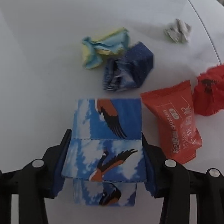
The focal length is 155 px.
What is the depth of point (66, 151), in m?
0.09
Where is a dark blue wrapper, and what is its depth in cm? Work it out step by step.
Position in the image: (128, 67)
Opposite edges: (102, 85), (153, 56)
Size in the image = sqrt((153 - 102)^2 + (85 - 56)^2) = 59 px
Physical size ≈ 5.5 cm
Distance = focal length * physical size / size in the image = 155 * 5.5 / 59 = 14.4 cm
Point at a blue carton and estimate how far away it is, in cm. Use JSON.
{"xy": [106, 133], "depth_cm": 9.8}
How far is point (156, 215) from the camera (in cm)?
10.8
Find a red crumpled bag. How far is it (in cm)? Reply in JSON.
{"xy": [218, 90], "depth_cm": 11.5}
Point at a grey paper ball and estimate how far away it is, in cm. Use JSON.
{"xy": [178, 32], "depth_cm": 17.4}
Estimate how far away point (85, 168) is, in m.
0.08
